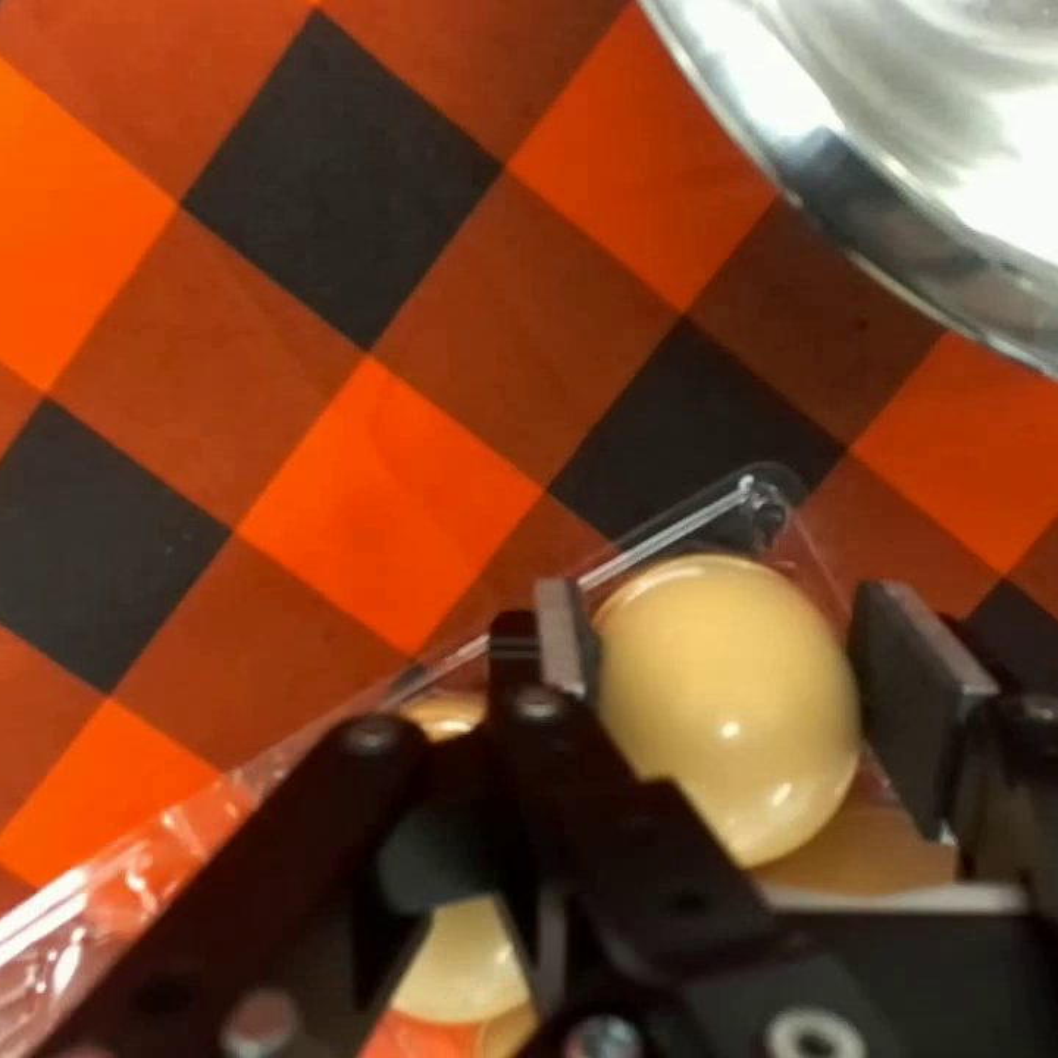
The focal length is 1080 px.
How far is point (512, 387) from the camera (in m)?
0.195
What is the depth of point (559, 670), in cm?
13.9
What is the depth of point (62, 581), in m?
0.198
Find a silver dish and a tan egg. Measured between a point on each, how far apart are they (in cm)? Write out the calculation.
Silver dish: at (886, 243), depth ≈ 11.7 cm
Tan egg: at (732, 660), depth ≈ 15.1 cm
Offset across the image ≈ 5.1 cm
Depth offset = 15.1 - 11.7 = 3.4 cm
Distance = √(offset across the image² + depth offset²) = √(5.1² + 3.4²) = 6.1 cm
